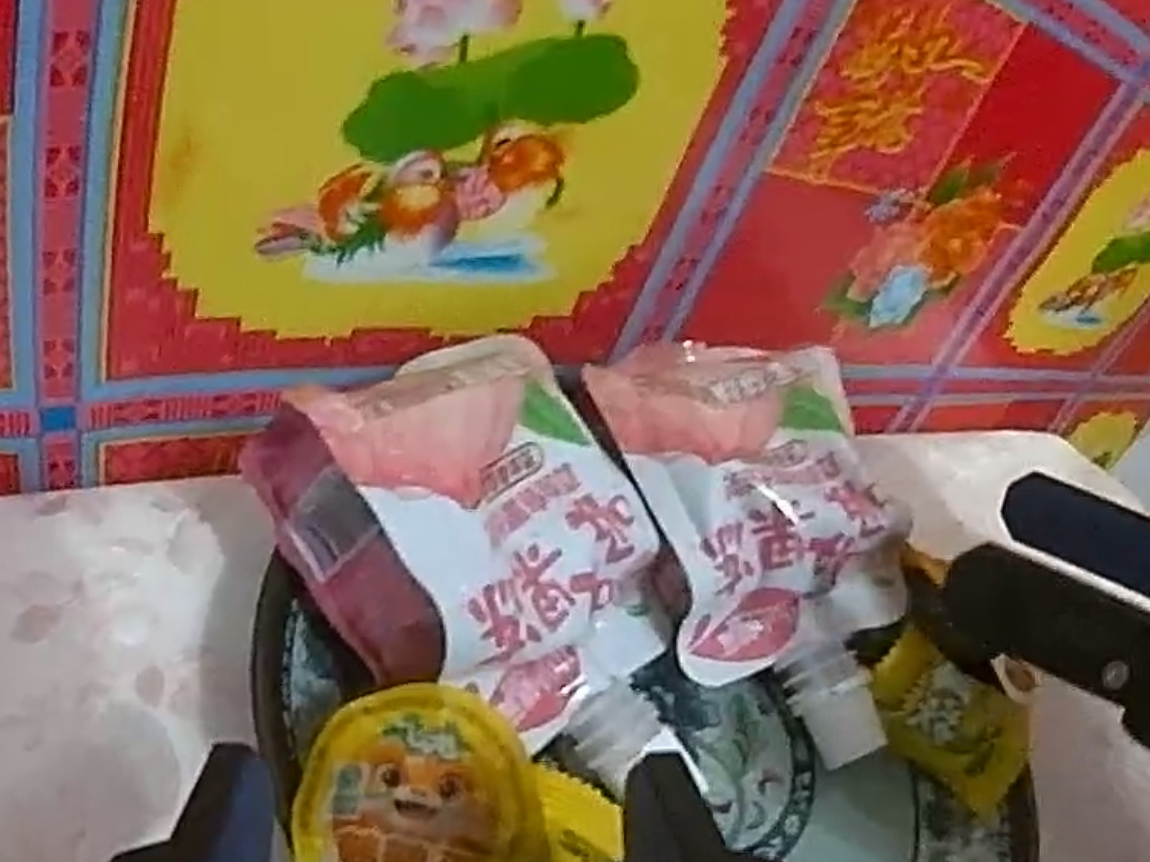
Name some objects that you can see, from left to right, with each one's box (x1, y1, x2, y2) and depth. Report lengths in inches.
pink jelly pouch: [242, 336, 665, 752]; 5.9 in
pink jelly pouch: [584, 342, 911, 686]; 7.5 in
yellow snack packet: [872, 624, 1029, 818]; 7.1 in

